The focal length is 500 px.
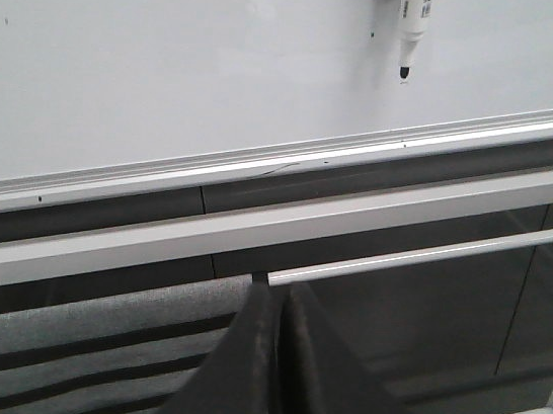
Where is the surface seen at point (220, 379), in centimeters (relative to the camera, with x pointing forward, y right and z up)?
(7.6, -0.8, -2.5)

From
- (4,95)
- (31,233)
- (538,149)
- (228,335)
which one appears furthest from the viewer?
(538,149)

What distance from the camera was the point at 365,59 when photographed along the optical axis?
0.259m

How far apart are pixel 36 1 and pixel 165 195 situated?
113 mm

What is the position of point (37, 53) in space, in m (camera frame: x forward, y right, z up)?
(0.228, -0.109, 0.071)

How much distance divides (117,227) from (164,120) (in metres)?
0.077

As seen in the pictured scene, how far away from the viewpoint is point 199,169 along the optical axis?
10.62 inches

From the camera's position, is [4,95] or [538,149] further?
[538,149]

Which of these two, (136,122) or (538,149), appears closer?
(136,122)

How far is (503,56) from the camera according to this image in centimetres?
27.7

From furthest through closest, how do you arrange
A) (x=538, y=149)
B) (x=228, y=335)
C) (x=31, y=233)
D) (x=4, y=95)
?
(x=538, y=149), (x=31, y=233), (x=4, y=95), (x=228, y=335)

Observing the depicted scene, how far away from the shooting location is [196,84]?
0.251 metres

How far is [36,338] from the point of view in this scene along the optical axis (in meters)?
0.326

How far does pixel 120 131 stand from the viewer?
0.851 ft

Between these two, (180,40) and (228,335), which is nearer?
(228,335)

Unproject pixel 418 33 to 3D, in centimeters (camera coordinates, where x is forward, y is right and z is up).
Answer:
(23.5, 6.8, 8.3)

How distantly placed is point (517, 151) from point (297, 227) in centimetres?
15.0

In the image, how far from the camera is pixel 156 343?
0.343 meters

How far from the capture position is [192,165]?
0.878 ft

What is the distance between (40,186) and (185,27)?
11.2 centimetres

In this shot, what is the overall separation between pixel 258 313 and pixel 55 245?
0.760ft

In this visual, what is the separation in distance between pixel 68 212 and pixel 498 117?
0.259 m

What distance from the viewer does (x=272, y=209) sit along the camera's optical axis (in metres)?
0.301
